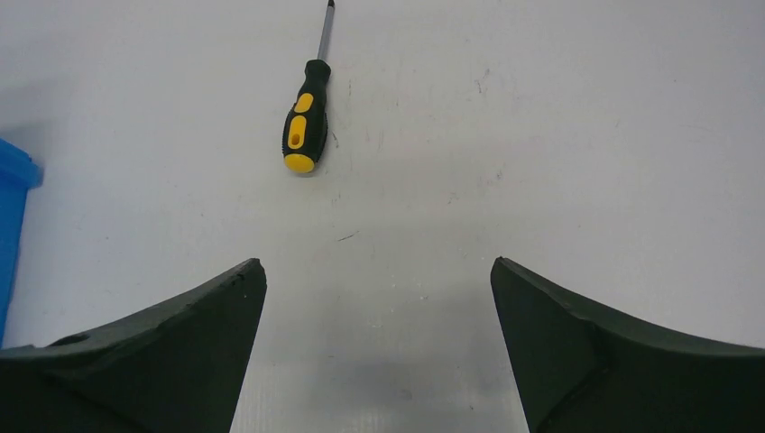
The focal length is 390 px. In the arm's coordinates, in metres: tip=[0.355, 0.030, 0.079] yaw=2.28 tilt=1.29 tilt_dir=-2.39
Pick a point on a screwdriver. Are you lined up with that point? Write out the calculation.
Screwdriver: pixel (304, 139)
Going straight down, the gripper lands at: (399, 301)
Gap right in the image ≈ -0.050 m
Gap up in the image ≈ 0.090 m
Image right, in the arm's axes = (cos(yaw), sin(yaw)) = (cos(2.28), sin(2.28)) = (-0.651, 0.759)
Image up, in the arm's axes = (-sin(yaw), cos(yaw)) = (-0.759, -0.651)
Move = gap right · image right + gap up · image up = -0.050 · (-0.651, 0.759) + 0.090 · (-0.759, -0.651) = (-0.036, -0.097) m
Goal = tip + move = (0.355, 0.030) + (-0.036, -0.097) = (0.319, -0.067) m
Length of the move = √((-0.036)² + (-0.097)²) = 0.103 m
Lined up (within 0.02 m)? 0.103 ≥ 0.02, so no
